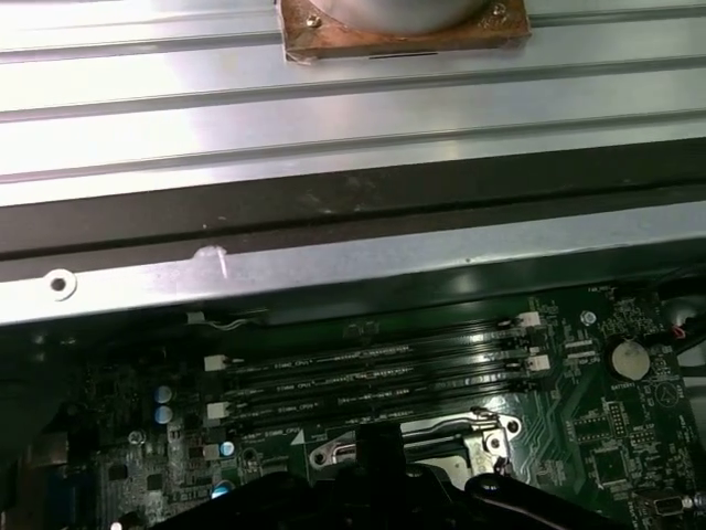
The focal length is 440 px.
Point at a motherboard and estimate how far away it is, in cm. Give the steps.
Pixel: (545, 389)
Edges: (67, 407), (690, 407)
Size in pixels = 690 - 67 = 623 px
True size ≈ 30.6 cm
Depth = focal length × true size / size in pixels = 440 × 30.6 / 623 = 21.6 cm
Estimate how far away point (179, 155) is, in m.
0.25
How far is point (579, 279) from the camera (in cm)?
21.8
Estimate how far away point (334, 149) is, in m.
0.26
